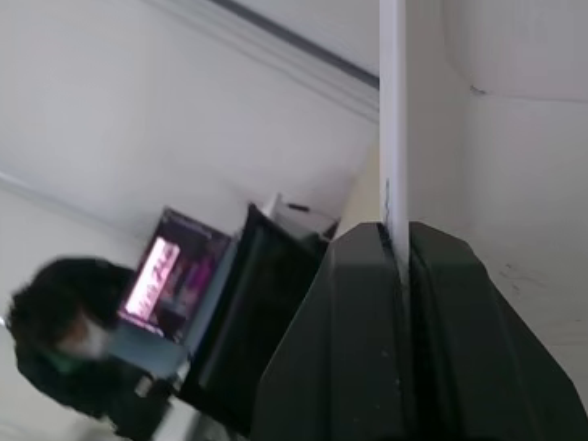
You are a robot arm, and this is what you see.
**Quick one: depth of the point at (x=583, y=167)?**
12 centimeters, roughly.

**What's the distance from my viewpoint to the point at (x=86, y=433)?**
I'd say 26 centimeters.

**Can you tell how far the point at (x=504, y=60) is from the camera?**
About 13 centimeters.

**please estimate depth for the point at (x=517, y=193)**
Its depth is about 12 centimeters.

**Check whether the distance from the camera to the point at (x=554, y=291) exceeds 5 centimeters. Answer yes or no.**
Yes.

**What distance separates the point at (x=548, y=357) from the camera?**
Maybe 7 centimeters.

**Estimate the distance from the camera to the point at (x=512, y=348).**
7 centimeters, roughly.

